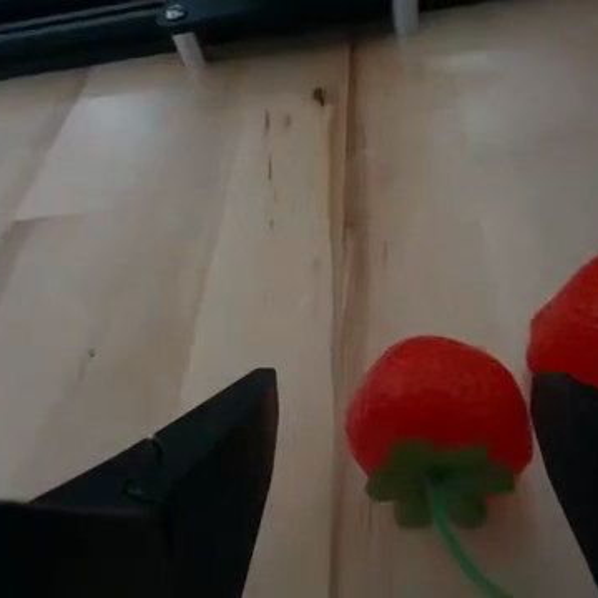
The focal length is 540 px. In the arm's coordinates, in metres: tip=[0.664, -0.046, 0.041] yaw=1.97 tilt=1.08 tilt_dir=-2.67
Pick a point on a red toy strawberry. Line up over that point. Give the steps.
Red toy strawberry: at (437, 412)
Where the gripper would land: (407, 397)
Error right in the image ≈ 0.005 m
Error up in the image ≈ -0.003 m
Image right, in the arm's axes = (cos(yaw), sin(yaw)) = (cos(1.97), sin(1.97)) = (-0.389, 0.921)
Image up, in the arm's axes = (-sin(yaw), cos(yaw)) = (-0.921, -0.389)
Move = error right * image right + error up * image up = 0.005 * (-0.389, 0.921) + (-0.003) * (-0.921, -0.389) = (0.001, 0.006) m
Target = tip + move = (0.664, -0.046) + (0.001, 0.006) = (0.665, -0.040) m
Length of the move = sqrt(0.001^2 + 0.006^2) = 0.006 m
Already lined up (within 0.02 m)? 0.006 < 0.02, so yes
